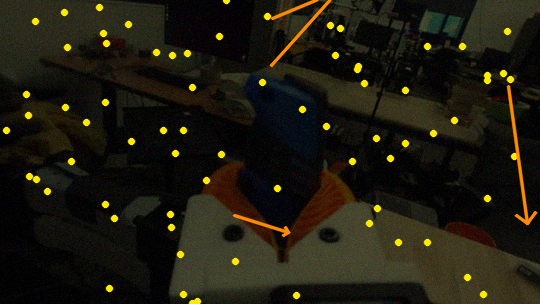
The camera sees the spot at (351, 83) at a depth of 2.63m.
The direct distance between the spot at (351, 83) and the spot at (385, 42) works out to 1.69m.
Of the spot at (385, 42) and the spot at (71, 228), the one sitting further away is the spot at (385, 42).
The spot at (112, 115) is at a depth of 2.25m.
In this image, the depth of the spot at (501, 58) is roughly 4.72m.
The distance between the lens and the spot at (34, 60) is 1.76m.
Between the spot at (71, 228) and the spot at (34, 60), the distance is 1.83m.
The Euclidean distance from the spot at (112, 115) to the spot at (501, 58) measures 5.38m.
